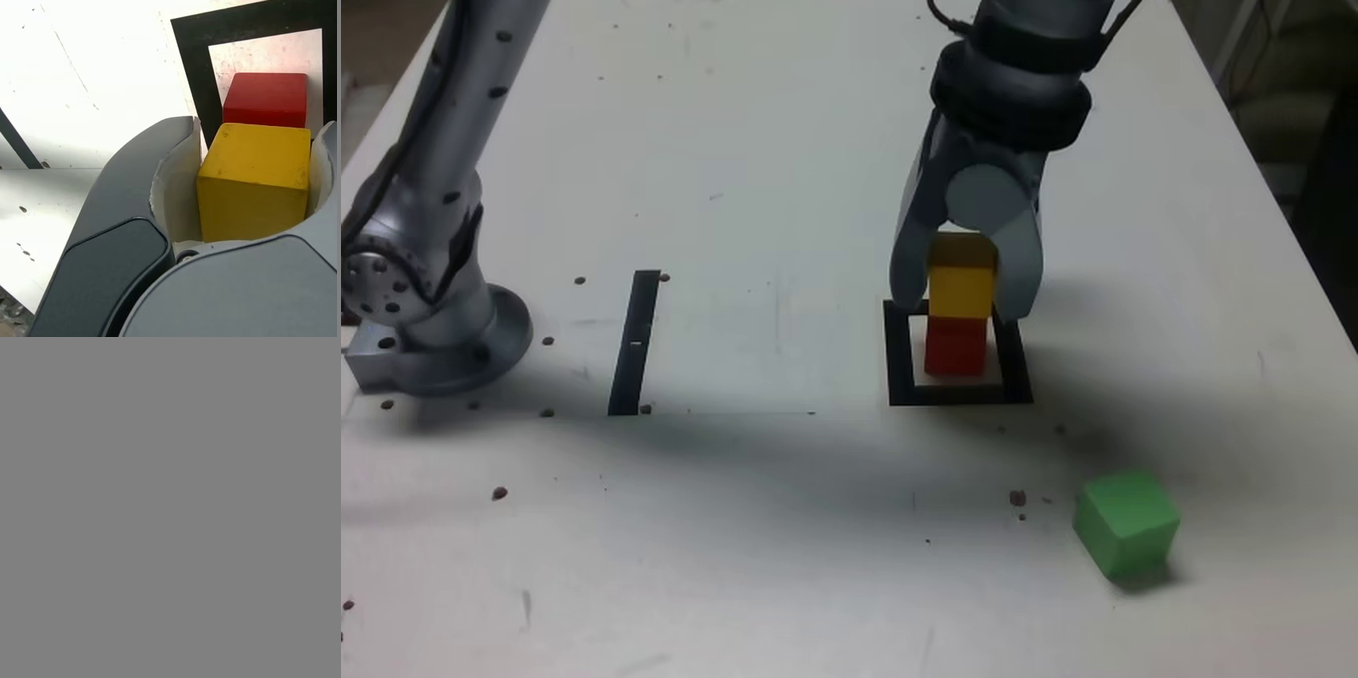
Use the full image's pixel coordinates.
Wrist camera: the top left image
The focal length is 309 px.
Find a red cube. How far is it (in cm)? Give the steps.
Position in the image: (266, 100)
Opposite edges: (227, 96), (307, 101)
Size in the image = sqrt((307 - 227)**2 + (101 - 96)**2) = 80 px
Physical size ~ 4.1 cm
Distance from the camera = focal length * physical size / size in the image = 309 * 4.1 / 80 = 15.8 cm
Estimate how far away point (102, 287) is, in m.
0.061
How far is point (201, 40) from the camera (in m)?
0.177
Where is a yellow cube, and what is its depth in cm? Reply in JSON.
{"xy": [257, 182], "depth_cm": 10.6}
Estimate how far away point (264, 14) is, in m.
0.160
